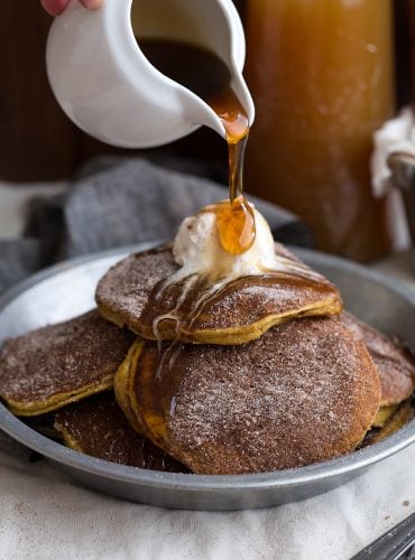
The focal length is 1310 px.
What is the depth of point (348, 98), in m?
0.73
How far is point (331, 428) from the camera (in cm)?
51.3
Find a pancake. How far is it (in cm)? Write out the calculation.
Position in the image: (254, 399)
Edges: (121, 406), (379, 390)
Apparent span = √((379 − 121)² + (406 − 390)²) = 258 px
True span ≈ 10.3 cm
Distance = focal length × true span ÷ apparent span = 1310 × 10.3 ÷ 258 = 52.3 cm
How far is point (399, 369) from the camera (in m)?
0.58
